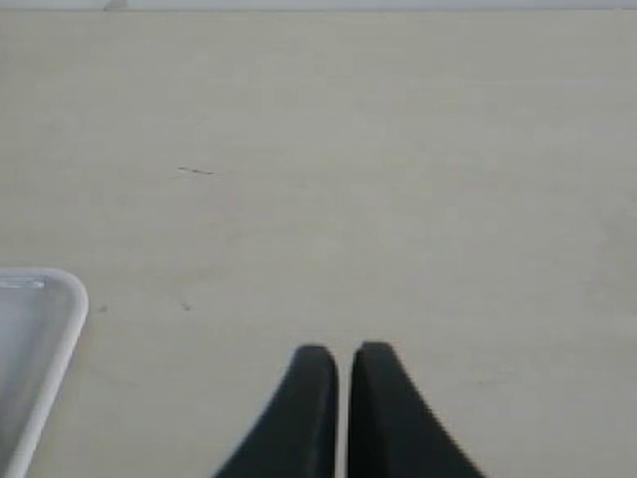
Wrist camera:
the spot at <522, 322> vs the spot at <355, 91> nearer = The spot at <522, 322>.
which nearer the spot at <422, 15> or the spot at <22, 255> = The spot at <22, 255>.
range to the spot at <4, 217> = 45.7 centimeters.
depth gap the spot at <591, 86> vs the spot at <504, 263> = 14.1 centimeters.
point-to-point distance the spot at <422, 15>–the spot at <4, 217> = 36.9 centimeters.
